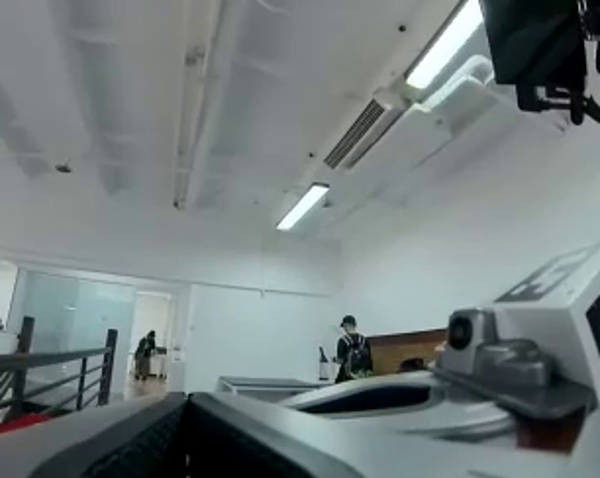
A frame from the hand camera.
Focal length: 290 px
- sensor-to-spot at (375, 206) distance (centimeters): 449
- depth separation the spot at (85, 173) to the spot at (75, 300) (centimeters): 105
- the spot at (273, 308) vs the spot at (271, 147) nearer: spot at (271, 147)
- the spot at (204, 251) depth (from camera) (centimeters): 454
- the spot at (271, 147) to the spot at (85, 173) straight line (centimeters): 292
